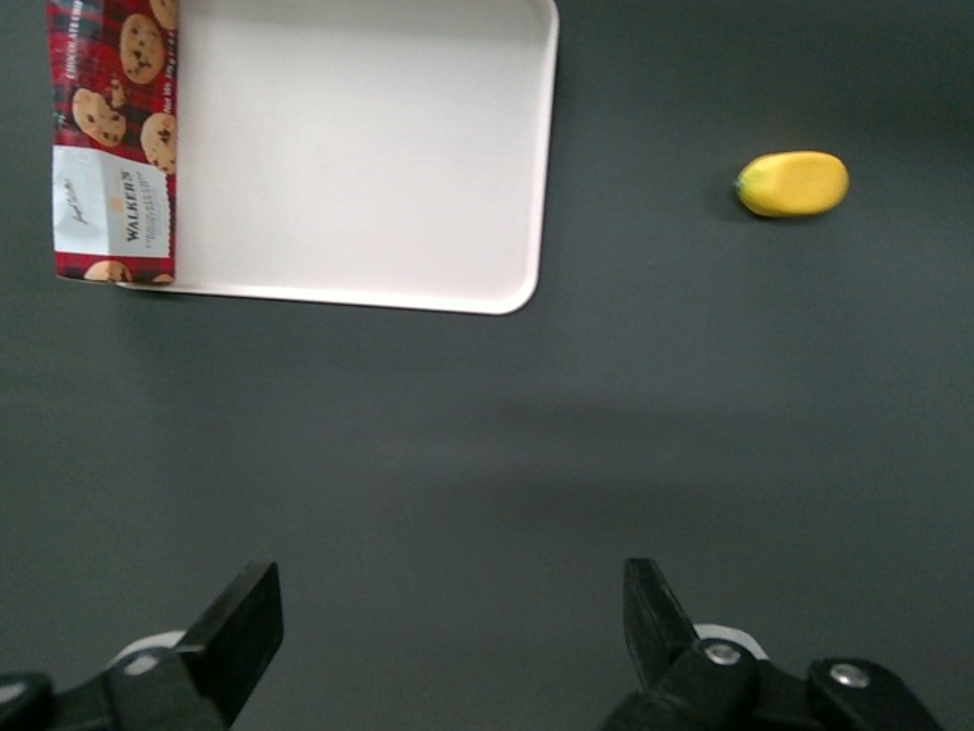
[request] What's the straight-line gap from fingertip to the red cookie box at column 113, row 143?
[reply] 43.8 cm.
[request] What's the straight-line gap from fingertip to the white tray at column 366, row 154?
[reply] 41.9 cm.
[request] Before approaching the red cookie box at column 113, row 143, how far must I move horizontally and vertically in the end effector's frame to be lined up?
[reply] 26.5 cm left / 17.4 cm up.
